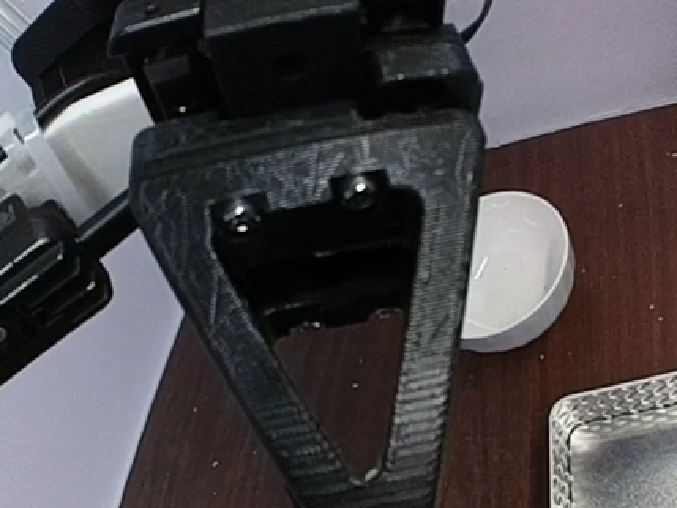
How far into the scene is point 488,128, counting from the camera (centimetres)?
57.0
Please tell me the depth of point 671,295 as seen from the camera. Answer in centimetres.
31.1
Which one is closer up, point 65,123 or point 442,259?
point 442,259
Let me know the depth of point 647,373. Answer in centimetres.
29.2
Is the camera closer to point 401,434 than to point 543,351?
yes
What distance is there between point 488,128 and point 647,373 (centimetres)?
35.3
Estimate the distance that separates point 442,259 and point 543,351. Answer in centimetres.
30.2
